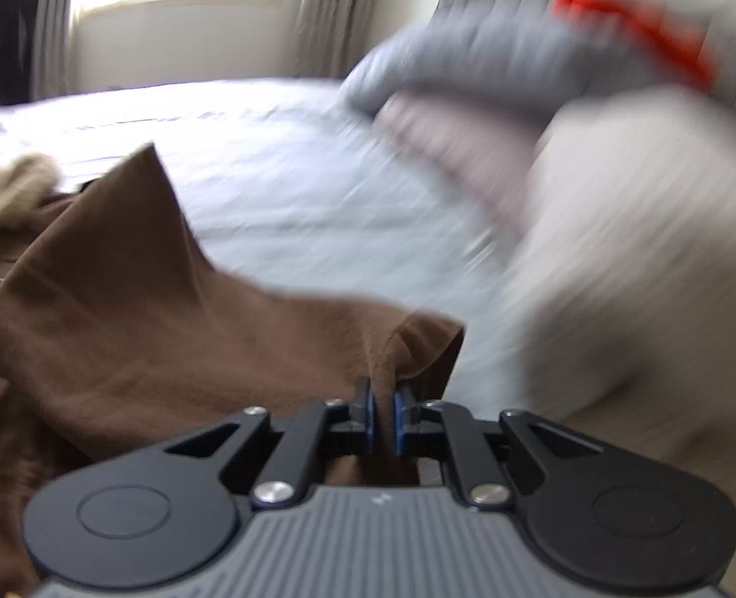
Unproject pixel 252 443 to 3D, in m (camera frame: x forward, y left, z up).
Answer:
(0.074, 0.026, -0.032)

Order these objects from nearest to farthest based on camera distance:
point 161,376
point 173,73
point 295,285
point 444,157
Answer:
point 161,376
point 295,285
point 444,157
point 173,73

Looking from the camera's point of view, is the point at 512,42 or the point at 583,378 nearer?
the point at 583,378

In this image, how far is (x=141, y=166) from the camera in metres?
0.221

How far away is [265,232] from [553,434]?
0.312 metres

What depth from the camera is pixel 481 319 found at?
289mm

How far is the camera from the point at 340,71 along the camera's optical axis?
81.45 inches

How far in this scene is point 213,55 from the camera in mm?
1770

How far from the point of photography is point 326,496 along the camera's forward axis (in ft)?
0.184

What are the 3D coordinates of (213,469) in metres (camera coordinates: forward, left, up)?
(0.060, 0.029, -0.032)

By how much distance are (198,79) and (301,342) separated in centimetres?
238.0

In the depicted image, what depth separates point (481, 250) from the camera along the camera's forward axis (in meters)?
0.384

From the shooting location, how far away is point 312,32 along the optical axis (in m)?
1.790

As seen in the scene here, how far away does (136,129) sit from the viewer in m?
0.563

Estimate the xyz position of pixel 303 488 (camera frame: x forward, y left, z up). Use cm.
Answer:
(5.7, 1.1, -3.3)

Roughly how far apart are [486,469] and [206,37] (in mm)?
2519

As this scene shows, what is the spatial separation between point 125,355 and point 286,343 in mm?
93

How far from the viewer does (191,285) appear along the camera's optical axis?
21.4 centimetres

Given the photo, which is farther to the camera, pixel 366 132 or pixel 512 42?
pixel 366 132

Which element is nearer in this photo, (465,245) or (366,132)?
(465,245)

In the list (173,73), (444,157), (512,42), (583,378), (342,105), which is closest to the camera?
(583,378)

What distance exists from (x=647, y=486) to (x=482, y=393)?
7.24 inches

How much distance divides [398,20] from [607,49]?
1.888 m
